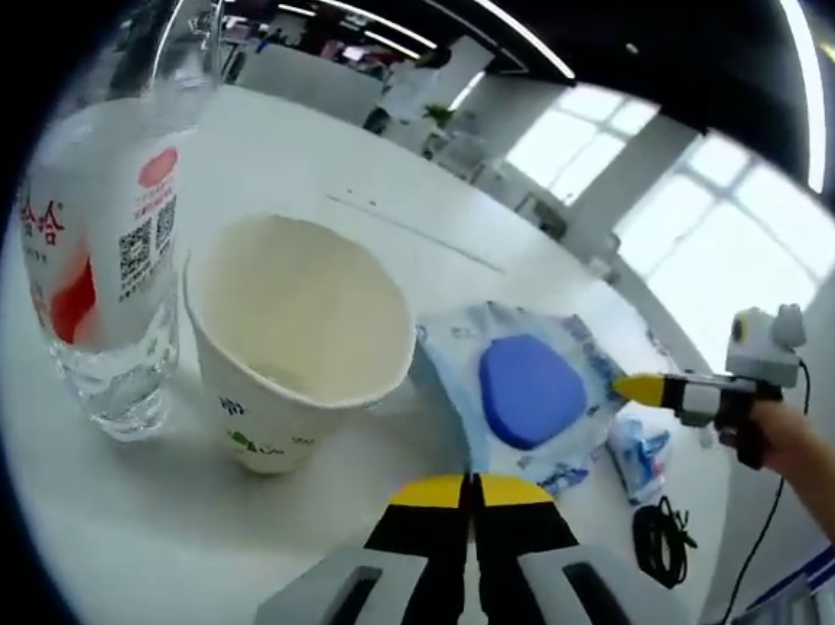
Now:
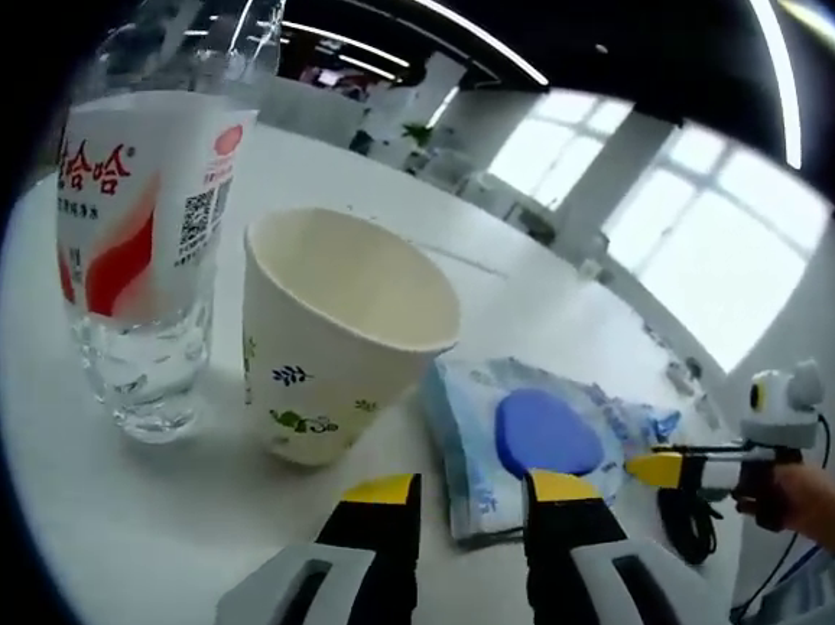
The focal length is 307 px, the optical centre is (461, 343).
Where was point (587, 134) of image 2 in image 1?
[609, 133]
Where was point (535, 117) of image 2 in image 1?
[558, 110]
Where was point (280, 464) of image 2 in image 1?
[241, 469]
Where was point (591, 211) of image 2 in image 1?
[605, 210]
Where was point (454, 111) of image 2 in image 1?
[477, 96]
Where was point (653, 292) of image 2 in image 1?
[660, 298]
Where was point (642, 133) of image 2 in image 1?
[665, 137]
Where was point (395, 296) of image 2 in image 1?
[355, 314]
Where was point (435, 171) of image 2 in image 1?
[452, 154]
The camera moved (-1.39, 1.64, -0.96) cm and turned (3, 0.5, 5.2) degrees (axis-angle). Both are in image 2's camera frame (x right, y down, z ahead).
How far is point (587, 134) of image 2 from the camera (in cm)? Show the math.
Same point in image 1: (609, 133)
Lens distortion: too large to triangulate
Depth by eye: about 264.8 cm
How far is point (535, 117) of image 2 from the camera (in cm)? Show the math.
Same point in image 1: (558, 110)
Lens distortion: too large to triangulate
Depth by eye: about 327.9 cm
